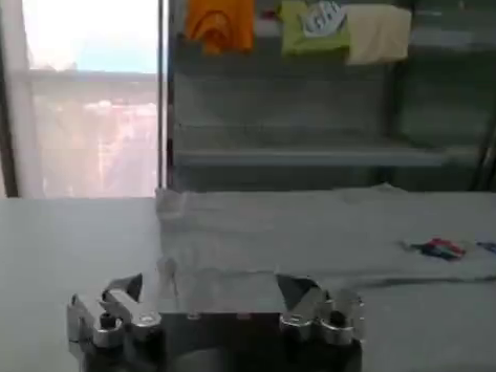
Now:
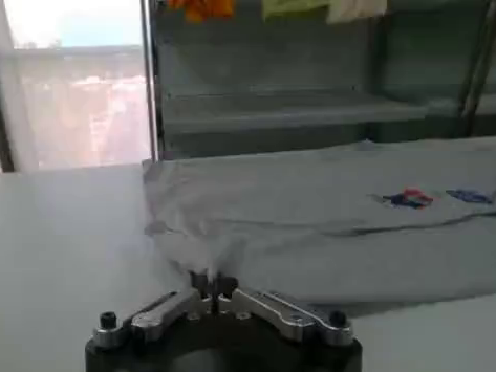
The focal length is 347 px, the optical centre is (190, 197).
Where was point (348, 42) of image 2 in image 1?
[364, 84]
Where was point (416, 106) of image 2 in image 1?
[434, 153]
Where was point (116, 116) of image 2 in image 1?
[126, 142]
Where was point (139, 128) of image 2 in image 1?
[148, 155]
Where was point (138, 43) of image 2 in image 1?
[154, 72]
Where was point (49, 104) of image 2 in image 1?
[60, 125]
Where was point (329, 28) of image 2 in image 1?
[345, 70]
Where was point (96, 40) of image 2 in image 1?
[113, 66]
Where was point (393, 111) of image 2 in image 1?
[411, 156]
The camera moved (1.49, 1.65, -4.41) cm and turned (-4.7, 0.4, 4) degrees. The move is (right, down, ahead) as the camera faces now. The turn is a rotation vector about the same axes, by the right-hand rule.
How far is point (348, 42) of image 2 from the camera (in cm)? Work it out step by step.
In image 1: (364, 84)
Lens distortion: small
Corrected for the turn = (364, 84) rotated by (4.7, -0.4, -4) degrees = (357, 40)
Disparity in x = 357 - 348 = 9 px, too small to triangulate
Depth ≈ 139.1 cm
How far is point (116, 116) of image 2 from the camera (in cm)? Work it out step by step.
In image 1: (126, 142)
Lens distortion: small
Corrected for the turn = (126, 142) rotated by (4.7, -0.4, -4) degrees = (118, 117)
Disparity in x = 118 - 116 = 2 px, too small to triangulate
Depth ≈ 159.0 cm
